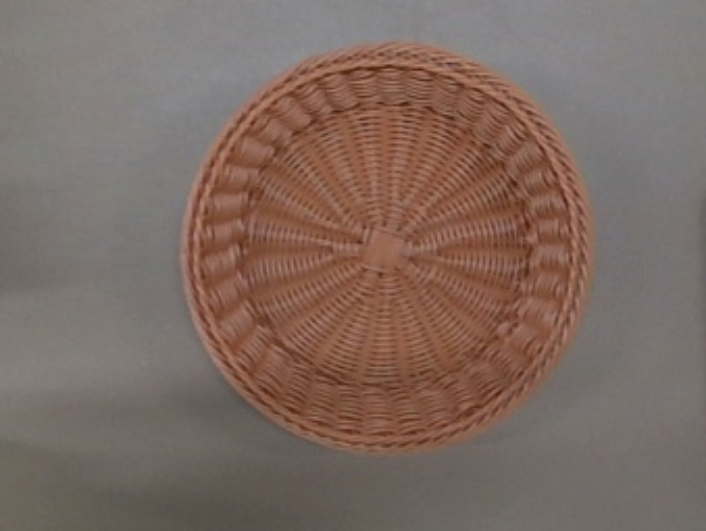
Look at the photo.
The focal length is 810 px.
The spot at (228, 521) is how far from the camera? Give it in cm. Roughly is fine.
Approximately 65 cm.
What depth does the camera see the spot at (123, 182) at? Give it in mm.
Approximately 626 mm.
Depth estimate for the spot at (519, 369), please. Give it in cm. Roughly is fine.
Approximately 60 cm.
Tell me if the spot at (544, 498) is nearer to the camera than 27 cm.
No.
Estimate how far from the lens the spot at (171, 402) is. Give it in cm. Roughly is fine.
Approximately 64 cm.
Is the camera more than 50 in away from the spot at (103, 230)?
No.
